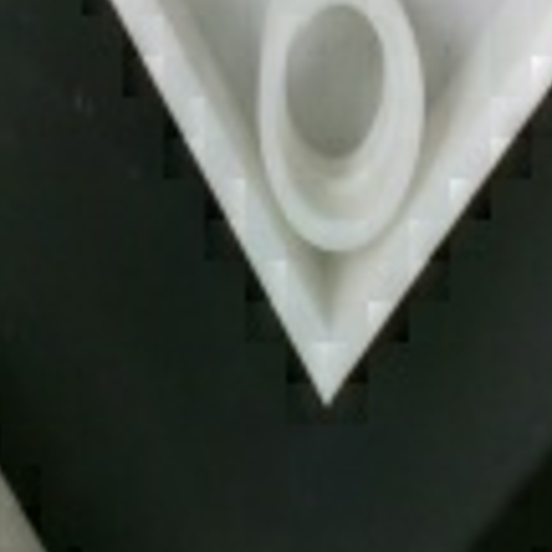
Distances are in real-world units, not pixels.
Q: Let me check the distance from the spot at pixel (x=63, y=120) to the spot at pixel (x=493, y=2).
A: approximately 9.8 centimetres
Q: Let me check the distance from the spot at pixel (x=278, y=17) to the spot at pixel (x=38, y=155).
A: approximately 6.4 centimetres
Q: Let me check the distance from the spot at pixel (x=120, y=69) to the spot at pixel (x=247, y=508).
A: approximately 6.9 centimetres
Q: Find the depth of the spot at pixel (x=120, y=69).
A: approximately 18.4 centimetres
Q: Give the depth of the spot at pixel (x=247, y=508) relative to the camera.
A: approximately 20.3 centimetres
